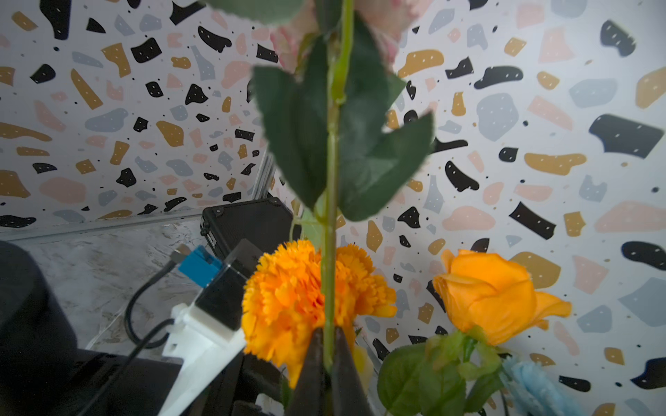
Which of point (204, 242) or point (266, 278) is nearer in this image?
point (266, 278)

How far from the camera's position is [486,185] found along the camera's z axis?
1.176 feet

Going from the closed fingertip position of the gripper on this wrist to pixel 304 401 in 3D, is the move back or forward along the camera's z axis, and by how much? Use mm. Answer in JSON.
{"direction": "back", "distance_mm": 35}

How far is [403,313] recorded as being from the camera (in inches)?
18.73

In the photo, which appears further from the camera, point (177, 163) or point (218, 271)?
point (177, 163)

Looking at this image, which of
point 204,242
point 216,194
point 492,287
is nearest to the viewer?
point 492,287

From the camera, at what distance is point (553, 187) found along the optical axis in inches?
12.19

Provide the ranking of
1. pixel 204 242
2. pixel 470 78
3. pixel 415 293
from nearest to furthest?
pixel 470 78 → pixel 415 293 → pixel 204 242

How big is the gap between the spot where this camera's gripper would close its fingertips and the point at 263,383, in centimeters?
9.0

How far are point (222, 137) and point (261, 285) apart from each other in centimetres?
55.7

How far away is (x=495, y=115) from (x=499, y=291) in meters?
0.30

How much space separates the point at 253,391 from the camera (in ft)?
0.49

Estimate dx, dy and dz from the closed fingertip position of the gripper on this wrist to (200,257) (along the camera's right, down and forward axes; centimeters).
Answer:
(-6.6, -2.6, 2.3)

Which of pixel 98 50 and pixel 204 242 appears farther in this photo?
pixel 204 242

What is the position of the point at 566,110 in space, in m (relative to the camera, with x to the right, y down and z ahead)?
(0.302, -0.113, 0.294)

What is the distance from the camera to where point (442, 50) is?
1.233 feet

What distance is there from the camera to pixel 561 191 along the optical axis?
0.30m

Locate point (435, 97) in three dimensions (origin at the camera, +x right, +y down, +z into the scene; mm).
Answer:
(180, -171, 392)

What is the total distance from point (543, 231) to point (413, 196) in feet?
0.61

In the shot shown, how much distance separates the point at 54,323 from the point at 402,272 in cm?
46.2

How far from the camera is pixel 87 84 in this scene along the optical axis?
375 millimetres

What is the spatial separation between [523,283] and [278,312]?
0.14 meters

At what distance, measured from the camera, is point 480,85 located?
0.35m

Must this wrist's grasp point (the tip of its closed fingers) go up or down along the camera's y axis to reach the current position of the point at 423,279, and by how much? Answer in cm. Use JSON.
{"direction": "down", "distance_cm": 7.8}

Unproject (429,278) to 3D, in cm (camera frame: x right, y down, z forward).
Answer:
(18.7, 12.5, 43.1)

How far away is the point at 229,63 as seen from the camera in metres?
0.48

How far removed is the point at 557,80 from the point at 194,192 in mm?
726
